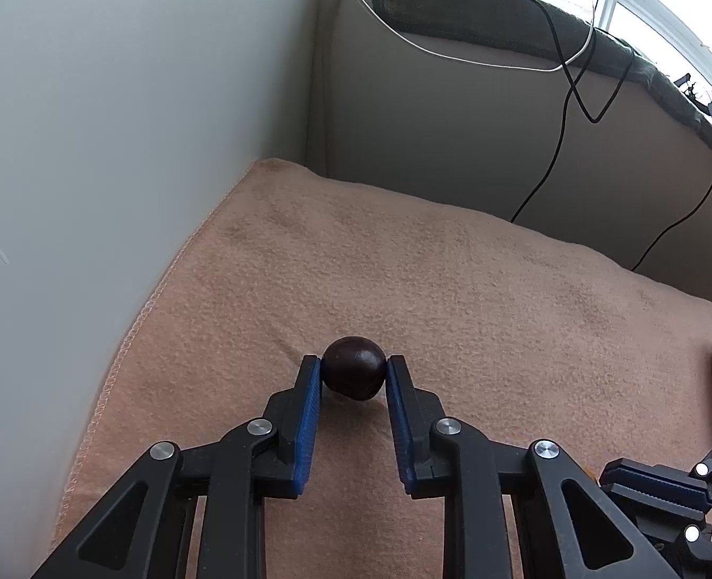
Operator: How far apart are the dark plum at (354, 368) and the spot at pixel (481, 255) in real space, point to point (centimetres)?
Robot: 12.3 centimetres
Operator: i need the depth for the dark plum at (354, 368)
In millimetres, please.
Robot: 114 millimetres
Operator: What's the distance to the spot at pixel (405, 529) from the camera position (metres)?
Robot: 0.096 metres
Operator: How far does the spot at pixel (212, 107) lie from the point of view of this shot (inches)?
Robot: 5.6 inches
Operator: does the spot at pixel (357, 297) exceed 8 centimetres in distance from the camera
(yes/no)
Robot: Yes
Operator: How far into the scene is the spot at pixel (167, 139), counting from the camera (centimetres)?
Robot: 11.5 centimetres
